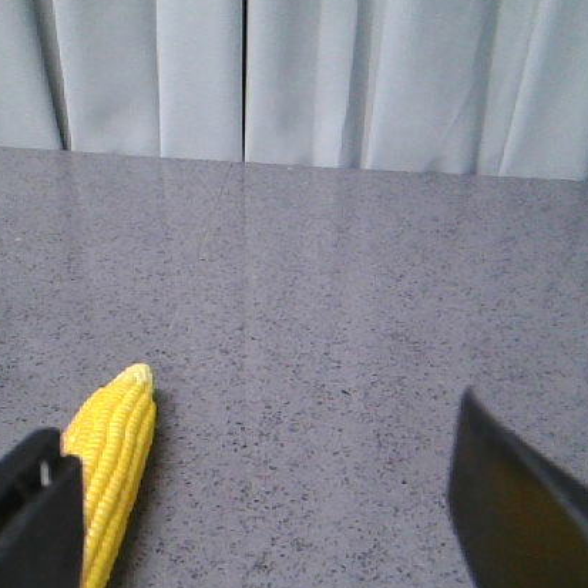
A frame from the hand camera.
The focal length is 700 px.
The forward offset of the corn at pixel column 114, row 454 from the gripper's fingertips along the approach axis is 18.7 cm.
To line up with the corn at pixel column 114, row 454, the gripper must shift left.
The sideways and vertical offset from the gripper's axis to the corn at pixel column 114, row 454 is 6.9 cm left and 12.4 cm down.
